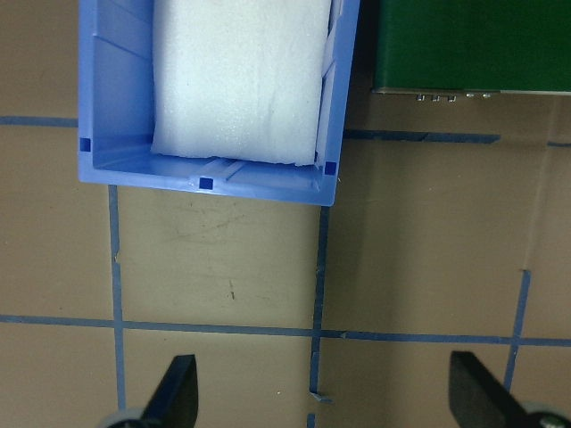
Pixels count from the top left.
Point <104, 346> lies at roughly 51 cm from the camera.
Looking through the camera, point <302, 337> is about 51 cm away.
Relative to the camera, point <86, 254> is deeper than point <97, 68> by 17 cm.
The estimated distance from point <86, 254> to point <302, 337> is 27 cm.
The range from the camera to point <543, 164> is 46 cm.
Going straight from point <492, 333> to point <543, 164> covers 21 cm.
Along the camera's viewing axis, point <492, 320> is 50 cm out.
